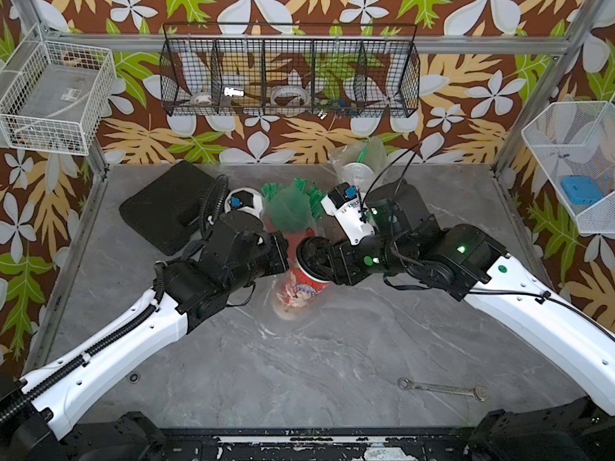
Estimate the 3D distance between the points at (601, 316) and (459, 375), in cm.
32.4
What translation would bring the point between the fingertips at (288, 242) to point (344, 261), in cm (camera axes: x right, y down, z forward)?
7.9, 1.6, -16.0
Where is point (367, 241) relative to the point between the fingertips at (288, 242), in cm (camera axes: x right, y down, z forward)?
11.3, -1.3, -15.6
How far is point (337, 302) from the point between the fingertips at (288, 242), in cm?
26.9
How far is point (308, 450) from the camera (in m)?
0.778
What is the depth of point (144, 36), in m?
0.949
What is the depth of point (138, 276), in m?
1.002
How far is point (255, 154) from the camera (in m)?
1.244
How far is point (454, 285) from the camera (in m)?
0.497
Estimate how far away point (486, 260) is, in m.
0.486
